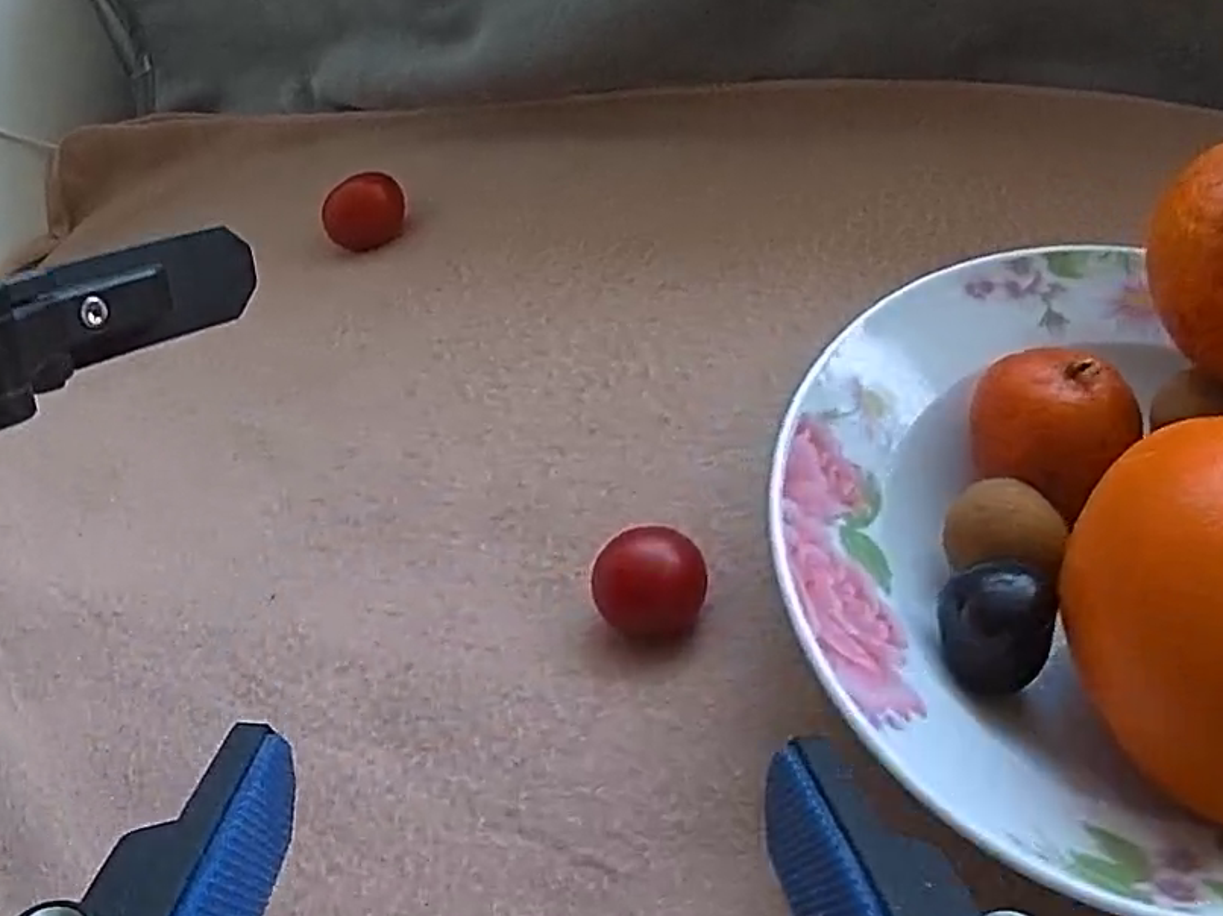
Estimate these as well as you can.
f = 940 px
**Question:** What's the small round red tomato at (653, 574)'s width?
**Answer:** 25 mm.

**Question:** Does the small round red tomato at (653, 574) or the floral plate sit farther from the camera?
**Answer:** The small round red tomato.

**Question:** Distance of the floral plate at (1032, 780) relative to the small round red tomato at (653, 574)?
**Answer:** 88 mm.

